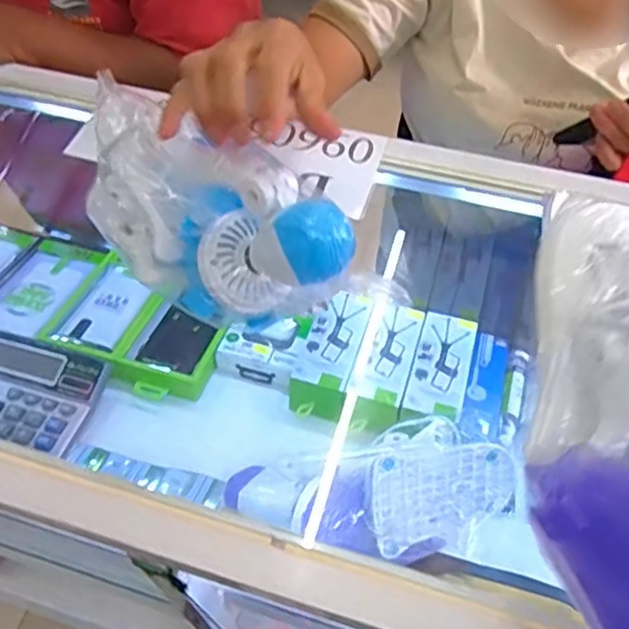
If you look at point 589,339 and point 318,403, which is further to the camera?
point 318,403

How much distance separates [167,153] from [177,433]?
14.76 inches

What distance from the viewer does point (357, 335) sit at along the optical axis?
2.446 ft

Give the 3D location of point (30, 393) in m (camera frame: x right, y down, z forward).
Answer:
(-0.302, 0.084, 0.690)

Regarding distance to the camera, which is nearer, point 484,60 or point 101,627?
point 484,60

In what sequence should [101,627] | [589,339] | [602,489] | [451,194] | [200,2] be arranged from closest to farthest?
[602,489], [589,339], [451,194], [200,2], [101,627]

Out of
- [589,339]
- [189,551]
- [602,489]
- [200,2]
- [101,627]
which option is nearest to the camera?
[602,489]

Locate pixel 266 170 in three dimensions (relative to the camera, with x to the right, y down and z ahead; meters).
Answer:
(-0.030, -0.089, 0.402)

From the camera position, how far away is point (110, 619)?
42.97 inches

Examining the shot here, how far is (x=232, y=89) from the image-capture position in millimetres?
362

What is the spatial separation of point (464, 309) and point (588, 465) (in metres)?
0.512

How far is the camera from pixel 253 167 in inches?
15.84

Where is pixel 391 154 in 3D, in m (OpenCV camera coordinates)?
(0.071, -0.146, 0.594)

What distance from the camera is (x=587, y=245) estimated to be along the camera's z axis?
0.316m

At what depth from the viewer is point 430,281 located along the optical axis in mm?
803

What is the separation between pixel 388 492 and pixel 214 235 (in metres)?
0.284

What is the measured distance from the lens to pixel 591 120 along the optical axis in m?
0.590

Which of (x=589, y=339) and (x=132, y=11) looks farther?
(x=132, y=11)

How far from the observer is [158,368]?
0.736m

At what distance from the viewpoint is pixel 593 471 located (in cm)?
27.5

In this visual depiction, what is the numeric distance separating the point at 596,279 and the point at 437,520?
0.350m

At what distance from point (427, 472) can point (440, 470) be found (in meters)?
0.013

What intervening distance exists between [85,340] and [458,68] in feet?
1.677
